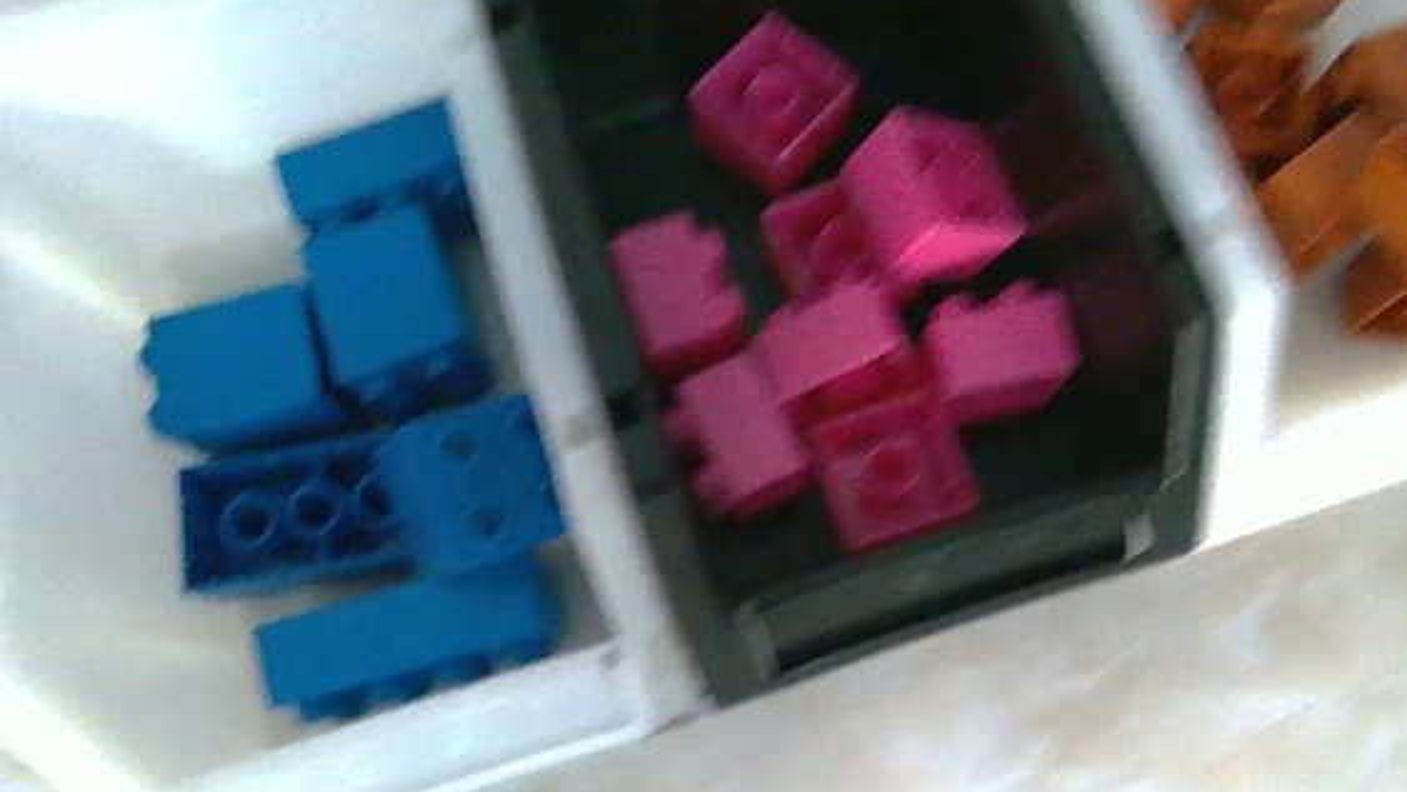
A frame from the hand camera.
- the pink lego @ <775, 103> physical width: 3.9 centimetres.
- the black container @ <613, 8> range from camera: 23.8 centimetres.
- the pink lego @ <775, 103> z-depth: 25.9 centimetres.
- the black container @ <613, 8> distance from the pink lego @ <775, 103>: 4.7 centimetres.
